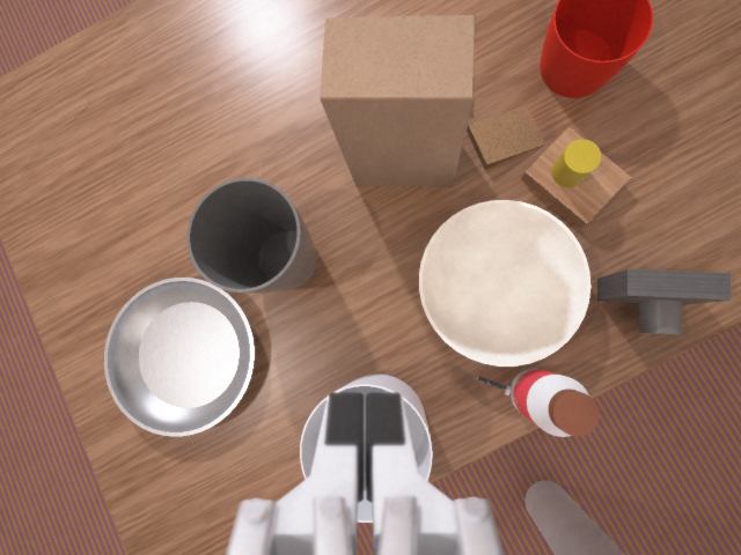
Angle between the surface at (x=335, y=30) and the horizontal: 0°
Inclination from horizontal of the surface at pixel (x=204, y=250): 86°
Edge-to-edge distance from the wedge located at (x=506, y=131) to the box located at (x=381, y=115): 1.3cm
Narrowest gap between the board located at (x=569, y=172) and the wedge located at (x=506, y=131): 0.6cm
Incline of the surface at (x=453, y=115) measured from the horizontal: 90°
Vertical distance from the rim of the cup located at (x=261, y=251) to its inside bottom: 11.5cm
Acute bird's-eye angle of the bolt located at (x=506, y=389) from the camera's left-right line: 22°
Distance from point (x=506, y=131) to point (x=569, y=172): 8.4cm
